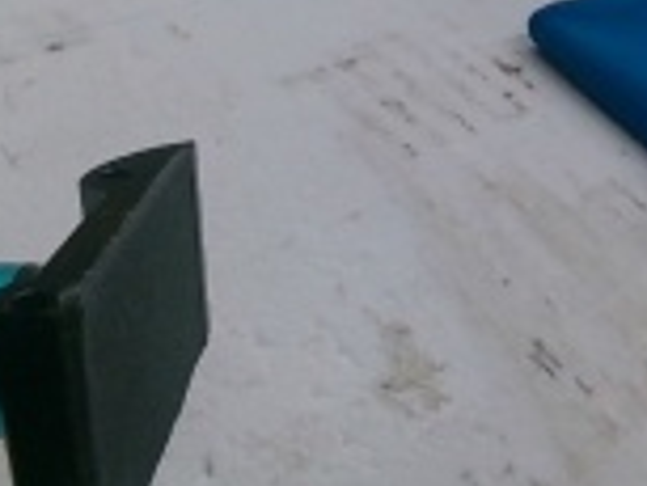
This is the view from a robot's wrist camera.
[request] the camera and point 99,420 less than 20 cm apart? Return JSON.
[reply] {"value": true}
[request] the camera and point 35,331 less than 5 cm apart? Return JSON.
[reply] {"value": false}
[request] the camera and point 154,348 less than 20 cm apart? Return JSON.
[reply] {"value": true}
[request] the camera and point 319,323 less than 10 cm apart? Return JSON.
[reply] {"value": false}
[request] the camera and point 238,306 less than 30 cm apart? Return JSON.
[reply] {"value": true}
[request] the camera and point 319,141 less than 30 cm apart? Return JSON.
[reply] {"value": true}
